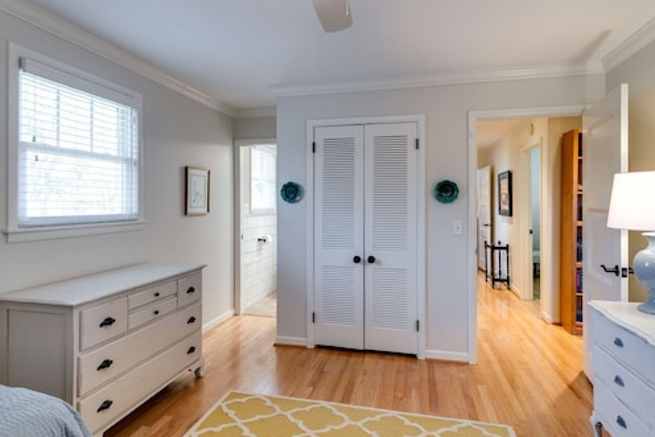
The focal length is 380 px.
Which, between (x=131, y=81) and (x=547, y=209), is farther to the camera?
(x=547, y=209)

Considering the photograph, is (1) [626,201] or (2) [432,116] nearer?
(1) [626,201]

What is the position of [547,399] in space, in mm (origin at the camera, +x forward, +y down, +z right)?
(2625, 1206, 1470)

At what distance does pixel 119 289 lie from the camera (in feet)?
6.87

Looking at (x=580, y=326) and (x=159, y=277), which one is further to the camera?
(x=580, y=326)

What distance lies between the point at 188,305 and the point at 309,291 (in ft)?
3.76

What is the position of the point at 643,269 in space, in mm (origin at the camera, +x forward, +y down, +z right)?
(1910, 250, 1560)

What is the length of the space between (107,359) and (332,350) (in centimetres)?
194

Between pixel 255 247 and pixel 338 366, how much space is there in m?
2.23

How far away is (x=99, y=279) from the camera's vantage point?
235 centimetres

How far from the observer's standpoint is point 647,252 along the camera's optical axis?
193cm

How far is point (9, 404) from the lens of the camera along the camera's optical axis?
4.08 ft

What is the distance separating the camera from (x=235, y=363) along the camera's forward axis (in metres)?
3.16

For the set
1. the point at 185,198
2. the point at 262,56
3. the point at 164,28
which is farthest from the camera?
the point at 185,198

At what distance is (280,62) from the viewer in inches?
113

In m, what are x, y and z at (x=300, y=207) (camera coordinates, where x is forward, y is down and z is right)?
(3.51, -0.10, -0.26)

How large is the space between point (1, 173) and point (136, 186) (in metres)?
1.00

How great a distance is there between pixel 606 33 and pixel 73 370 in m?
3.61

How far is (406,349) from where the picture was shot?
333 cm

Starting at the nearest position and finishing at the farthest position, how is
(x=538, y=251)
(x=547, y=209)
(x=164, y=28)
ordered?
(x=164, y=28) → (x=547, y=209) → (x=538, y=251)

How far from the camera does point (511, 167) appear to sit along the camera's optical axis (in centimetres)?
556

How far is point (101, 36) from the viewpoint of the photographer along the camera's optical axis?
2.39 m

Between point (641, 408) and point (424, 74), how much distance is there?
2499 mm
